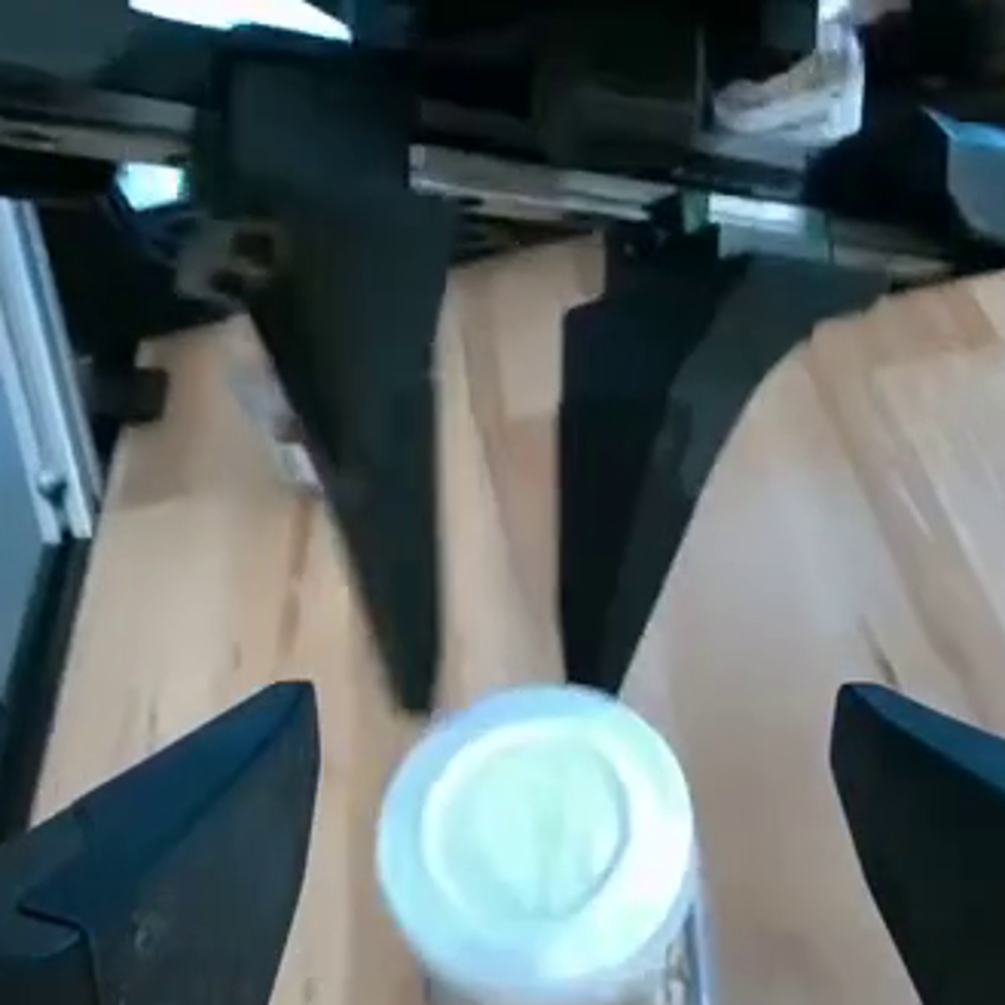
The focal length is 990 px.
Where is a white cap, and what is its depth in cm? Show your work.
Position in the image: (536, 829)
Endpoints: (377, 847), (691, 847)
Size in pixels = 691 − 377 = 314 px
Actual size ≈ 4.3 cm
Depth = focal length × actual size ÷ size in pixels = 990 × 4.3 ÷ 314 = 13.6 cm
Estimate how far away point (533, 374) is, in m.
0.358
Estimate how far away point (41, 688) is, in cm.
31.7
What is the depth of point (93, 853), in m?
0.067
